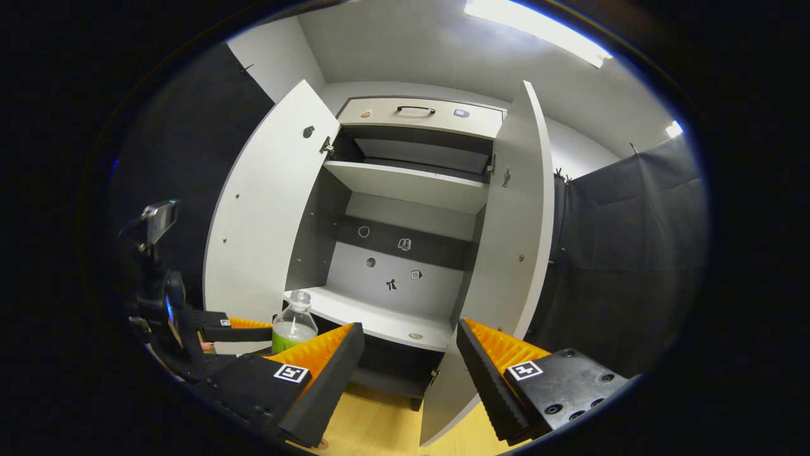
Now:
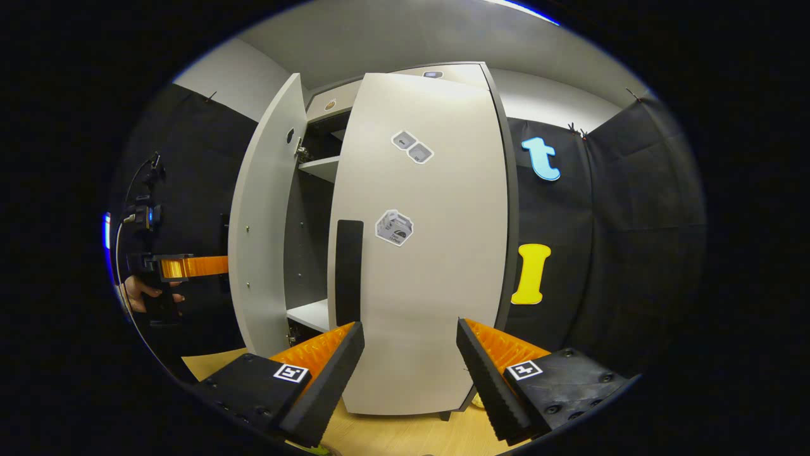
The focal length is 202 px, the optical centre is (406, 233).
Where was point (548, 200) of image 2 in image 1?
hidden
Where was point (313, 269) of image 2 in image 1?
[311, 257]
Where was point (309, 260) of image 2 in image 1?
[310, 249]
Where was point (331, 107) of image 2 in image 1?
[367, 117]
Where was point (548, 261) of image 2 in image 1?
hidden
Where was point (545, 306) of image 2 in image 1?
hidden
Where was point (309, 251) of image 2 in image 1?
[312, 240]
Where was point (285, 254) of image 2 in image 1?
[294, 239]
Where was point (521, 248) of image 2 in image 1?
hidden
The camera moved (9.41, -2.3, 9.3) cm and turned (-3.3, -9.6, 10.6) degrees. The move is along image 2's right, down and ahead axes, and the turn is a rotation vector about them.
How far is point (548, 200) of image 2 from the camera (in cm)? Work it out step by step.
Match in image 1: hidden, so can't triangulate
Depth by eye ≈ 75.9 cm
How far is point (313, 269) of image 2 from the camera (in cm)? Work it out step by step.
Match in image 1: (311, 257)
Lens distortion: too large to triangulate
Depth by eye ≈ 55.8 cm
